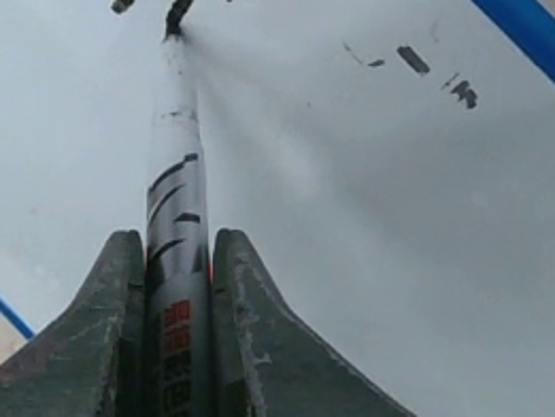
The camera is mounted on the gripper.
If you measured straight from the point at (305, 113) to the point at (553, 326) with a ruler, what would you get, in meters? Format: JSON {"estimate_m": 0.058}
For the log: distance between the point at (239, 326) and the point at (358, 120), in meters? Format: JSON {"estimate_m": 0.074}
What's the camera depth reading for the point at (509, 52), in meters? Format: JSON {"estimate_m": 0.142}
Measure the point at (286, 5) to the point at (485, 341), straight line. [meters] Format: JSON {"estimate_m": 0.074}
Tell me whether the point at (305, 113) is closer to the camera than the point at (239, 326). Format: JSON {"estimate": false}
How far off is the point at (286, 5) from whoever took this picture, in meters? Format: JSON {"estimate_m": 0.160}
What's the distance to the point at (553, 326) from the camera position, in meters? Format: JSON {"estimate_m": 0.170}
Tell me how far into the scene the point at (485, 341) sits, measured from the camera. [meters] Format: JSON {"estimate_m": 0.179}
